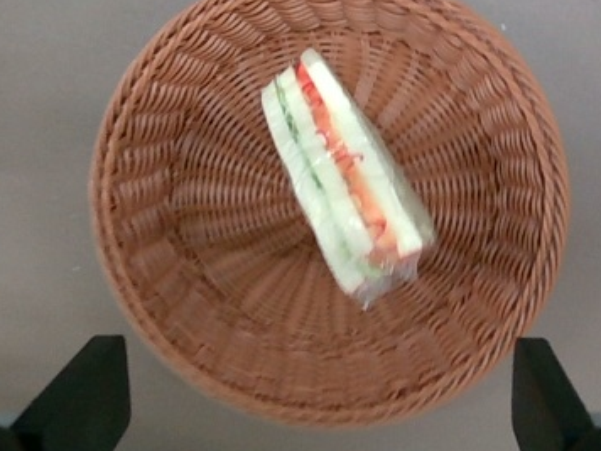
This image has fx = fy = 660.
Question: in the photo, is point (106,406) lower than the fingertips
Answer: Yes.

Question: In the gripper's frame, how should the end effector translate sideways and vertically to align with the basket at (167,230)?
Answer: In the gripper's own frame, pointing the fingers straight at the basket at (167,230) calls for a shift of 12.6 cm to the left and 5.7 cm down.

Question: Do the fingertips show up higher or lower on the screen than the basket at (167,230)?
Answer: The fingertips are lower in the frame.

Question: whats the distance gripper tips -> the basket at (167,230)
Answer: The fingertips are 30.7 cm from the basket at (167,230).

